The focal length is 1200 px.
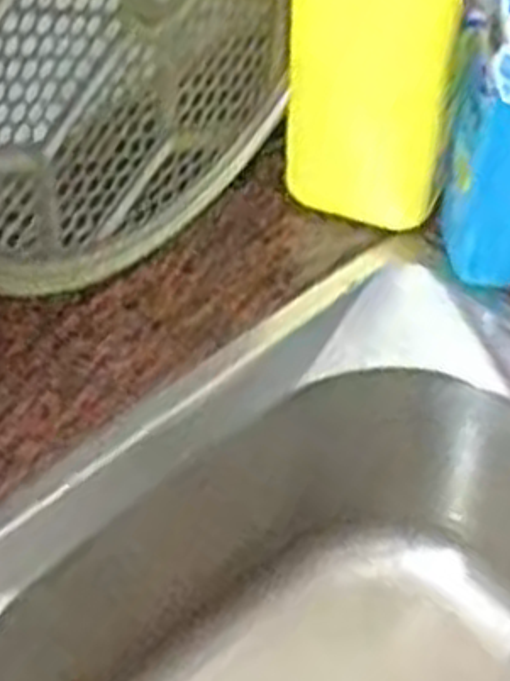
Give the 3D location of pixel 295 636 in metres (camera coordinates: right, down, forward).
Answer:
(0.024, 0.173, 0.704)

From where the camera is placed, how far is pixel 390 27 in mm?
584

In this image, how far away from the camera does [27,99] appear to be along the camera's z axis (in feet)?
1.680

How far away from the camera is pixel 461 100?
60.6 centimetres

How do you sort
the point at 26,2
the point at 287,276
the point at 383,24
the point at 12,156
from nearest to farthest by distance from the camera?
the point at 26,2
the point at 12,156
the point at 383,24
the point at 287,276

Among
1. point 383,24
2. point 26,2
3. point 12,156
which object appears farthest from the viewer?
point 383,24

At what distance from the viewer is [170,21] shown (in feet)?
1.854

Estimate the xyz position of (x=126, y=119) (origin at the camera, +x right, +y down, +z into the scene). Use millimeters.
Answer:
(-62, -107, 580)

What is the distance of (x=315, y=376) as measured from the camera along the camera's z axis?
24.41 inches

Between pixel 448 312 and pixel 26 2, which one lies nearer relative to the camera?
pixel 26 2

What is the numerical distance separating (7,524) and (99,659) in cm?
9.9

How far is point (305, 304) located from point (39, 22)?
0.217 metres

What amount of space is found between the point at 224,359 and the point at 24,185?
0.139 m

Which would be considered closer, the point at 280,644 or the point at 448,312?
the point at 448,312

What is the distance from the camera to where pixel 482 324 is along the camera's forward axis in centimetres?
63.7

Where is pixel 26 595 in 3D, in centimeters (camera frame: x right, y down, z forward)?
(-10.6, 11.9, 55.5)

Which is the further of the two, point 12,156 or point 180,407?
point 180,407

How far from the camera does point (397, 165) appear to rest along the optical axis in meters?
0.643

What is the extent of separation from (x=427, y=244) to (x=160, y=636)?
0.254m

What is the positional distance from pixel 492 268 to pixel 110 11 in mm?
243

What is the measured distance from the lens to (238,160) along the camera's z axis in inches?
26.80

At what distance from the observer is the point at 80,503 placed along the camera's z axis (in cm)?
57.1

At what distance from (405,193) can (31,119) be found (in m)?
0.223
